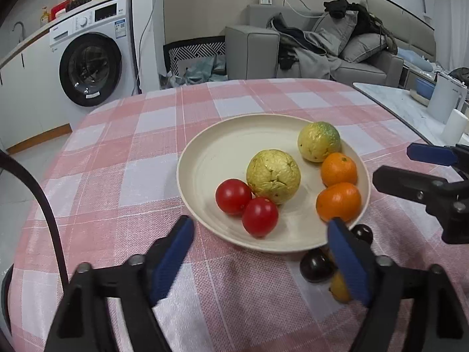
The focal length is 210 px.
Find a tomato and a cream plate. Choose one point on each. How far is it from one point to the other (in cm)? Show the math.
Tomato: at (261, 213), depth ≈ 15.0 cm
Cream plate: at (220, 152), depth ≈ 24.2 cm
Gap across the image ≈ 7.0 cm
Depth gap = 24.2 - 15.0 = 9.2 cm
Total distance = sqrt(gap across the image^2 + depth gap^2) = sqrt(7.0^2 + 9.2^2) = 11.6 cm
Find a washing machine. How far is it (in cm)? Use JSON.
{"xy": [102, 71], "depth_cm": 98.1}
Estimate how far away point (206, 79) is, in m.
1.47
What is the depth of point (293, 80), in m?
0.50
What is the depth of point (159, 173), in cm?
21.8
